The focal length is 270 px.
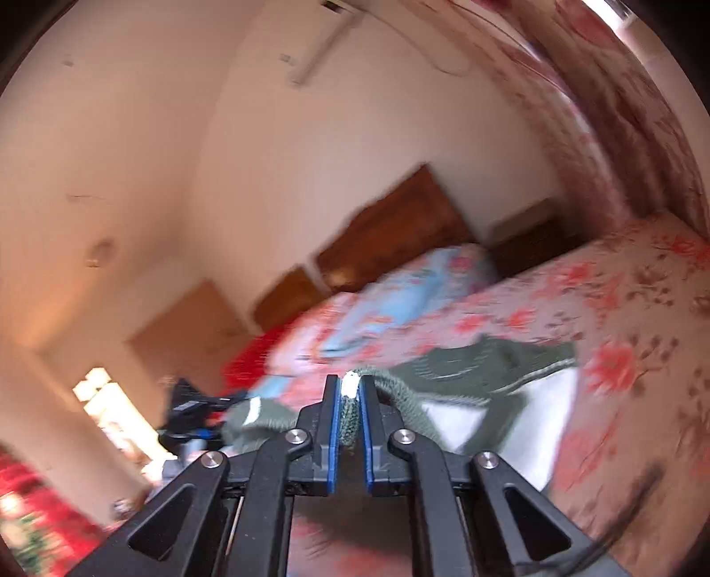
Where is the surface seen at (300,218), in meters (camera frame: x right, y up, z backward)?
(-0.479, 0.893, -2.548)

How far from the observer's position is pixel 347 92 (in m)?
1.56

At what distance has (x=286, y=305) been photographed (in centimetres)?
333.6

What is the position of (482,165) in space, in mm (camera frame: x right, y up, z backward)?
(840, 909, -1394)

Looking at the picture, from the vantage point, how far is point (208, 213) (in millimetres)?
3446

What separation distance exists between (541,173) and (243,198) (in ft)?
9.74

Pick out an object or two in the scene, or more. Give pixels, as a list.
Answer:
- floral bed sheet [621,310]
- red floral cloth [26,510]
- small dark green knitted sweater [461,363]

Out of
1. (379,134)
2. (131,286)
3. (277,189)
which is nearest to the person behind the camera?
(379,134)

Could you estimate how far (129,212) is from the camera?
2.78 m

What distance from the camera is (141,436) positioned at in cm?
317.0

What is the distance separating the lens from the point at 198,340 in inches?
155.31

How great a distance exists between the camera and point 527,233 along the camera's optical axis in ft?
3.87

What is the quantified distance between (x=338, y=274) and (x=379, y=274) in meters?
0.48

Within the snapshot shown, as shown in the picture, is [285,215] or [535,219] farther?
[285,215]

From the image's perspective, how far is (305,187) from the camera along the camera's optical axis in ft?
7.53

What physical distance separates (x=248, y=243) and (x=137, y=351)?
2629 mm

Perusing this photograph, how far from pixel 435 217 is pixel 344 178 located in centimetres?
83.3

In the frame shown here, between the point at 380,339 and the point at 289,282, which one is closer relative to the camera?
the point at 380,339
